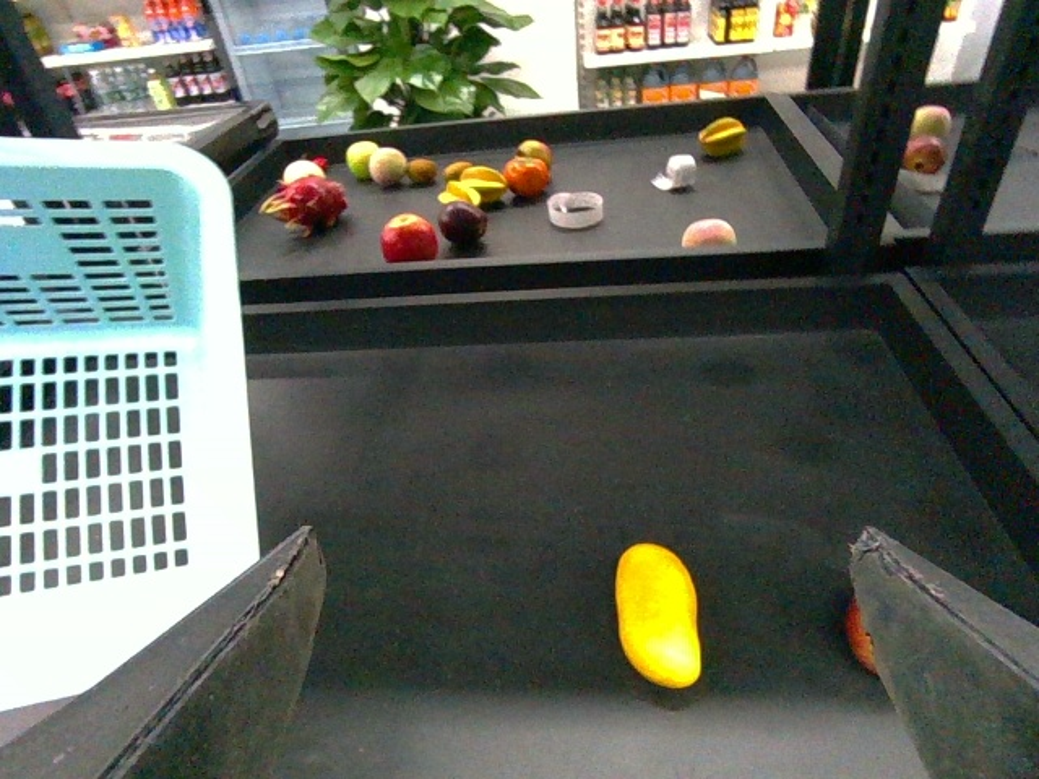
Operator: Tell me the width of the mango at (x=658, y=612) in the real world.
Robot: About 6.2 cm.
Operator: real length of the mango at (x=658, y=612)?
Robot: About 11.8 cm.
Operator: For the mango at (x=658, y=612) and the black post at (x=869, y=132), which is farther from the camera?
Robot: The black post.
